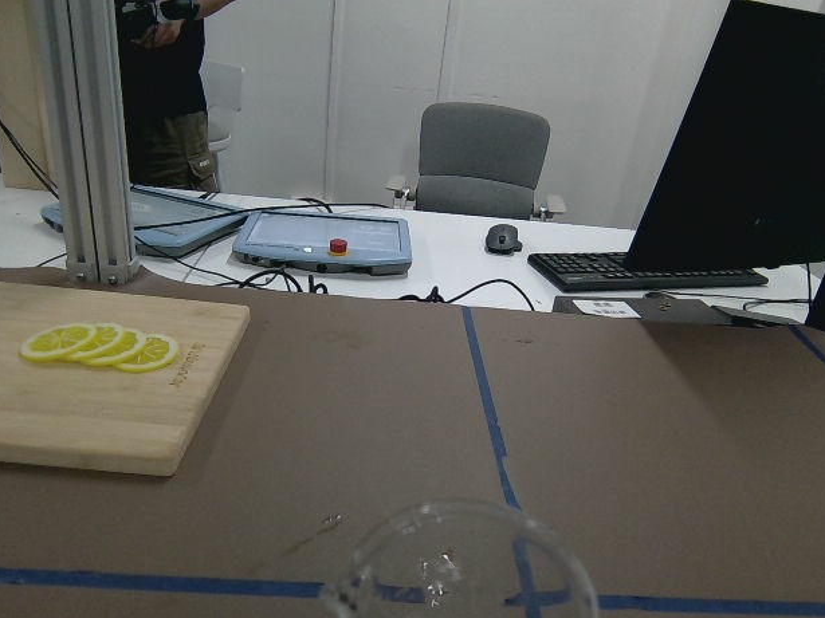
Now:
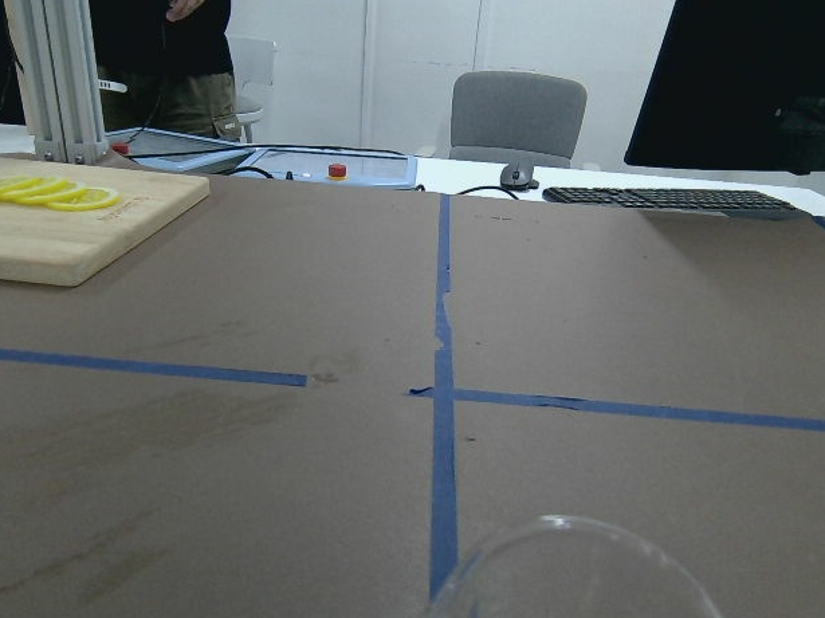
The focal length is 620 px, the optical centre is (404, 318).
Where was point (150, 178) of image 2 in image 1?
[196, 312]
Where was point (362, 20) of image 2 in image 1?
[328, 44]
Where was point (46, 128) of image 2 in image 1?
[78, 247]
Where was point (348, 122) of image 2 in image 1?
[313, 143]
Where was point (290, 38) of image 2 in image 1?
[254, 58]
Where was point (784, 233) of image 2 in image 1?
[768, 347]
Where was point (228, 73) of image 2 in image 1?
[202, 110]
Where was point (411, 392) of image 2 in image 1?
[506, 602]
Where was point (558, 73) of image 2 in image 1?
[520, 100]
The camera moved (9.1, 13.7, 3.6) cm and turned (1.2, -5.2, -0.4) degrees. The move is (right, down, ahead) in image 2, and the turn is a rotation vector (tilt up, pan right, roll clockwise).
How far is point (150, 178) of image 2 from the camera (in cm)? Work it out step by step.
In image 1: (196, 312)
Lens distortion: small
With the camera's turn undone = (196, 312) rotated by (-1.2, 5.2, 0.4) degrees = (257, 324)
Shift in y = 324 - 178 = 146 px
Pixels from centre = 324 - 318 = 6 px
Depth = (focal length × move down - pixels from centre × move ahead) / shift = (620 × 13.7 - 6 × 3.6) / 146 = (8494 - 21.6) / 146 = 8472.4 / 146 = 58.0 cm
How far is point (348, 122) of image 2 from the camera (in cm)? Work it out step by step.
In image 1: (313, 143)
Lens distortion: small
With the camera's turn undone = (313, 143) rotated by (-1.2, 5.2, 0.4) degrees = (371, 158)
Shift in y = 158 - 122 = 36 px
Pixels from centre = 158 - 318 = -160 px
Depth = (focal length × move down - pixels from centre × move ahead) / shift = (620 × 13.7 - (-160) × 3.6) / 36 = (8494 - (-576)) / 36 = 9070 / 36 = 251.9 cm
